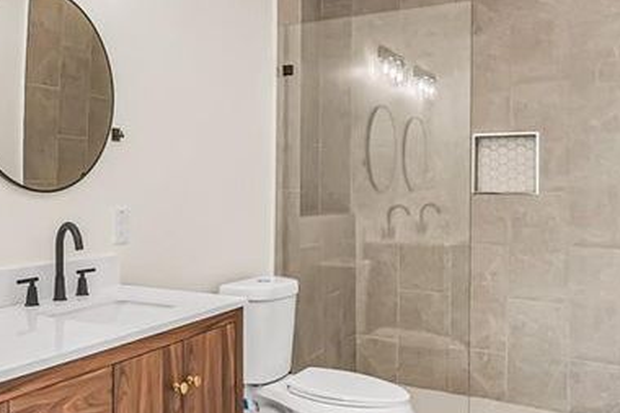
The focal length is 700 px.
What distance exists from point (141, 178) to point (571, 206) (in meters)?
2.36

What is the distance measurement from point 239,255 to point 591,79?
2.02 metres

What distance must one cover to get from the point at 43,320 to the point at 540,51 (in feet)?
9.97

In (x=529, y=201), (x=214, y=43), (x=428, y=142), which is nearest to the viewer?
(x=214, y=43)

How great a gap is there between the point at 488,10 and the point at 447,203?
126 centimetres

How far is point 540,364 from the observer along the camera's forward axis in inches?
151

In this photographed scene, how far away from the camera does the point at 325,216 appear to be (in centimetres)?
350

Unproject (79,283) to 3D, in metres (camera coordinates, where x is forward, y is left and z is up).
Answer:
(1.95, 0.67, -0.22)

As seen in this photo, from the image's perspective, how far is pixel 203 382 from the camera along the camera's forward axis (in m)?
1.76

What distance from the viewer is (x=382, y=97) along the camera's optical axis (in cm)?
335

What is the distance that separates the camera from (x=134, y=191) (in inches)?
89.1

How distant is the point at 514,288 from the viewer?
12.7 ft

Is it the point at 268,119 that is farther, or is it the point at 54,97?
the point at 268,119

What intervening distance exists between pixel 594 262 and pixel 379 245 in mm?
1078

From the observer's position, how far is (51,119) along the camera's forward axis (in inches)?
74.8

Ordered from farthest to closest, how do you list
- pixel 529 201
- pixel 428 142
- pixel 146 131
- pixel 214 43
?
1. pixel 529 201
2. pixel 428 142
3. pixel 214 43
4. pixel 146 131

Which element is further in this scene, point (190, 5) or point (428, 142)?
point (428, 142)

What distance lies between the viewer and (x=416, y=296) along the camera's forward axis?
11.4 ft

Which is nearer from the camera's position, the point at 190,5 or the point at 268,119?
the point at 190,5

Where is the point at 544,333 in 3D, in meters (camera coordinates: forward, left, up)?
(3.83, -1.14, -0.64)

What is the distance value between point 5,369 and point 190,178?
148 centimetres

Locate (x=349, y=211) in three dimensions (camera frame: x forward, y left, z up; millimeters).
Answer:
(3501, -172, -23)

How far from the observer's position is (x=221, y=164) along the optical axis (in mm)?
2788
